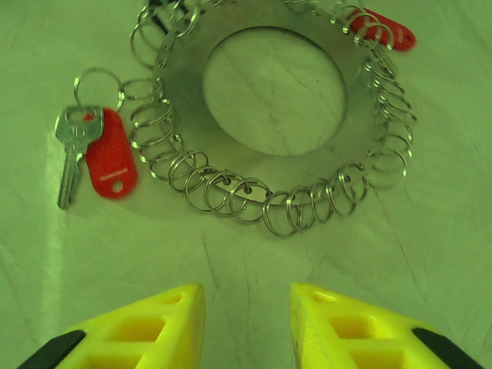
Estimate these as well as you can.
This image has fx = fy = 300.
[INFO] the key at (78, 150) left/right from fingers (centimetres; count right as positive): -8.3
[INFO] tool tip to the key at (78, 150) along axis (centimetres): 7.3
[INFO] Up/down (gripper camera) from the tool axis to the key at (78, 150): up
